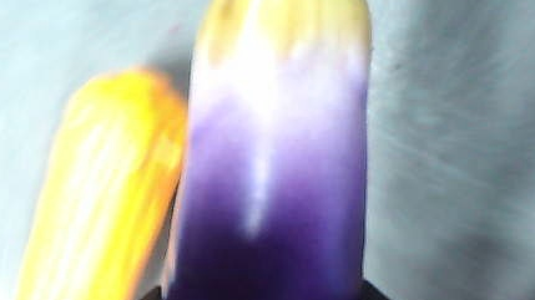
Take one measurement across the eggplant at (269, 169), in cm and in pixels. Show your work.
Physical span ≈ 3.2 cm
Endpoints: (183, 168), (366, 171)
Apparent span = √((366 − 183)² + (171 − 168)²) = 183 px
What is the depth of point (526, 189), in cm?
19.5
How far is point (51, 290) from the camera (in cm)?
20.0
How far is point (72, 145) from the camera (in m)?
0.19
